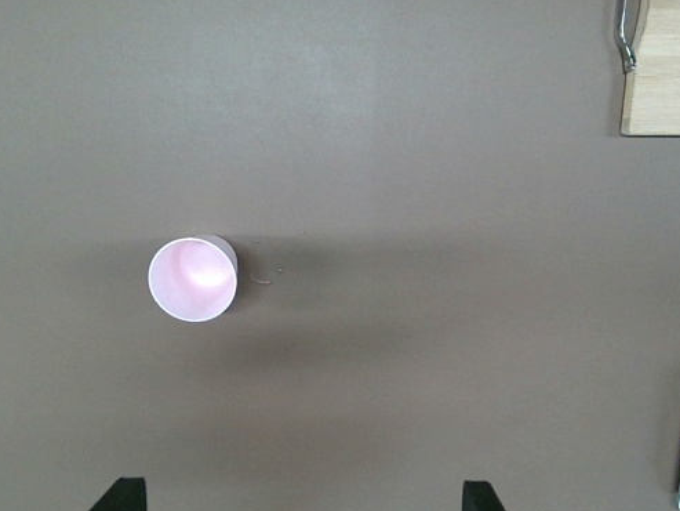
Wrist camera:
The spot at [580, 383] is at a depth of 600 millimetres.
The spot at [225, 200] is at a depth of 538 millimetres.
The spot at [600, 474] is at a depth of 625 millimetres.
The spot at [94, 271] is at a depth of 543 millimetres.
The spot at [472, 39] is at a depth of 521 millimetres.
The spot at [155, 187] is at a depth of 531 millimetres.
